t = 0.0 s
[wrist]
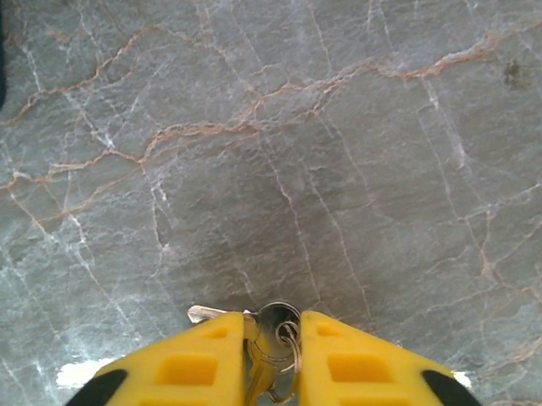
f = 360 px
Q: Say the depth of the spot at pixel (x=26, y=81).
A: It's 92 mm away.
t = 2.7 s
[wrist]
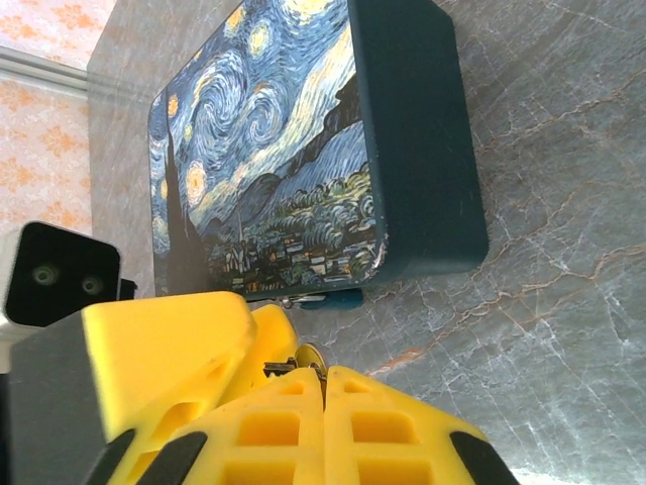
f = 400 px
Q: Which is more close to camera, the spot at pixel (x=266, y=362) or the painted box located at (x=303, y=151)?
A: Looks like the spot at pixel (x=266, y=362).
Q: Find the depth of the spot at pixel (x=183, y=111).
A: Roughly 210 mm from the viewpoint.
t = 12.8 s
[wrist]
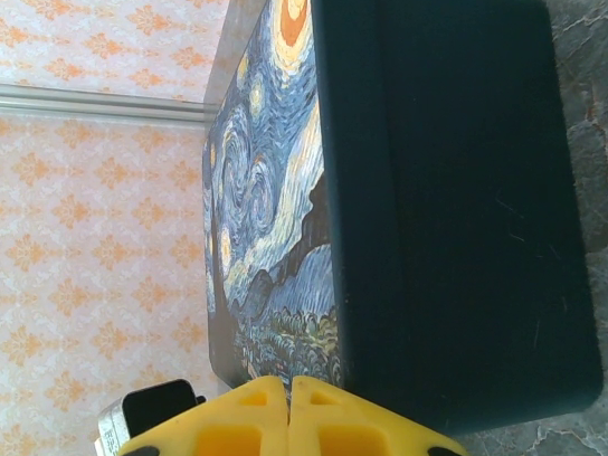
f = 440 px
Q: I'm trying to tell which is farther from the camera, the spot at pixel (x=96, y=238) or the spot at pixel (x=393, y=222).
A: It's the spot at pixel (x=96, y=238).
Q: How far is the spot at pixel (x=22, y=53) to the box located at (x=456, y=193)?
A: That's roughly 740 mm.
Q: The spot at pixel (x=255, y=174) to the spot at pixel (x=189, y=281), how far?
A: 643 mm
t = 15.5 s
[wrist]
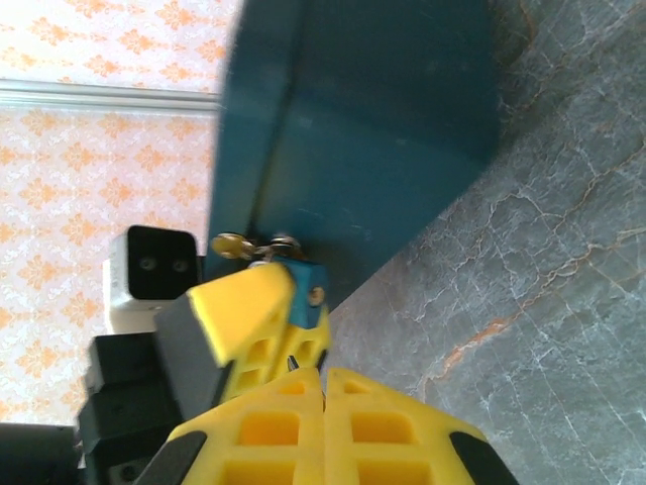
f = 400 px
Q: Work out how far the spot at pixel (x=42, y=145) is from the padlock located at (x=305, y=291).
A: That's roughly 793 mm.
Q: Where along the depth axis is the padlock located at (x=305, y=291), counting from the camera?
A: 147 mm.
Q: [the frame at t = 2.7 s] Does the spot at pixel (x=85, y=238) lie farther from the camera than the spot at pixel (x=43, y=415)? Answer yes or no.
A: yes
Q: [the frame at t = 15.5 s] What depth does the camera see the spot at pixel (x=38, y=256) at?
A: Around 673 mm.
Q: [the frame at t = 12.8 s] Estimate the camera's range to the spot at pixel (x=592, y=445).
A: The depth is 116 mm.
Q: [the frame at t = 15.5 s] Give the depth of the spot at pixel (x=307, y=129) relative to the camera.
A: I'd estimate 105 mm.
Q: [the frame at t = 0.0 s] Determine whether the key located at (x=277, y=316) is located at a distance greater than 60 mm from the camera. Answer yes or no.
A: yes
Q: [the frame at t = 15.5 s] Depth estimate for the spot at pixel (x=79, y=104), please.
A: I'd estimate 745 mm.
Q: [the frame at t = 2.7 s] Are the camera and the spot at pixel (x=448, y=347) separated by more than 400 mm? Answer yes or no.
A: no
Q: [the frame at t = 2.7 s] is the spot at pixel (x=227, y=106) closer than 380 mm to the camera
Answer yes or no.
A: yes
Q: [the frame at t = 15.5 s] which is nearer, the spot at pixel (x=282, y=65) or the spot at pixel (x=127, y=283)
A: Pretty sure it's the spot at pixel (x=282, y=65).
